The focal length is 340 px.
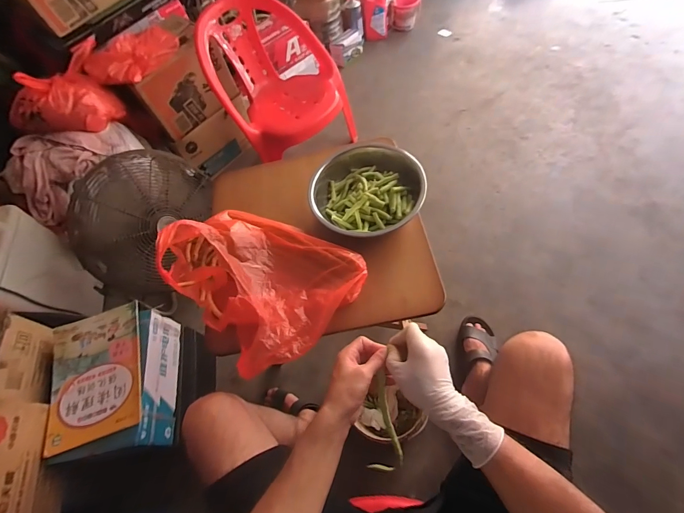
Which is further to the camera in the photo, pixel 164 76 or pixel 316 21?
pixel 316 21

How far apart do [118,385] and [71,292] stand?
584 mm

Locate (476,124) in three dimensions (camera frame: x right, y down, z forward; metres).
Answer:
(0.606, -0.594, 1.524)

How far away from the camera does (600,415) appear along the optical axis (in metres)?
0.973

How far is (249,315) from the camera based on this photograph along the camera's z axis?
0.612m

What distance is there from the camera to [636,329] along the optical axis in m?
0.992

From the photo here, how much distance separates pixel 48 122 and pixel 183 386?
0.924 m

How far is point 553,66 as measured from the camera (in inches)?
66.84

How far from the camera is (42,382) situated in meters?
0.834

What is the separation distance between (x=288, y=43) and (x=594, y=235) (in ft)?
4.840

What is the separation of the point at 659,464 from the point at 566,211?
0.791 metres

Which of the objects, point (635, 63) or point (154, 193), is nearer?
point (154, 193)

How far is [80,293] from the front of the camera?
119.4cm

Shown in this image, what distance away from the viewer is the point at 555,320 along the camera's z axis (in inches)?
42.75

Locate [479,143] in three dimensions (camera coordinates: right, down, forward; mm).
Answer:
(598, -488, 1469)

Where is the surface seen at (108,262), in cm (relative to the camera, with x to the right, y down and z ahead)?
(-79.5, 2.2, 115.5)

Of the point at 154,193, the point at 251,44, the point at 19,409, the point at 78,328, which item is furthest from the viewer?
the point at 251,44

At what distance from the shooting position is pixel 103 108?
3.686ft

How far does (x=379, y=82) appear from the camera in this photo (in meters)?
1.810

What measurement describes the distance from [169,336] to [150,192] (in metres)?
0.526

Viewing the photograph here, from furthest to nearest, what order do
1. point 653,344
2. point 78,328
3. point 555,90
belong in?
point 555,90 > point 653,344 > point 78,328

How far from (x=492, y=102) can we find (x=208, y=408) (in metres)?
1.691
